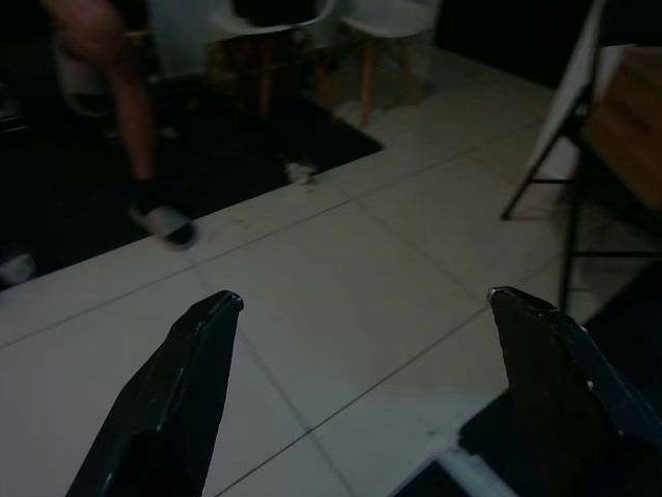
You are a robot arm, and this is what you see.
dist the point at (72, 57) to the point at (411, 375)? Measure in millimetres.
1165 millimetres

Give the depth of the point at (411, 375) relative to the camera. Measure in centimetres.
93 centimetres

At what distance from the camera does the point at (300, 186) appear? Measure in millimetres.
1455 millimetres

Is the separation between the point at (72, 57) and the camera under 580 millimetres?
no

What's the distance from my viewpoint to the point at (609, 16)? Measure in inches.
35 inches

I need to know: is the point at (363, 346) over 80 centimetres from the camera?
yes

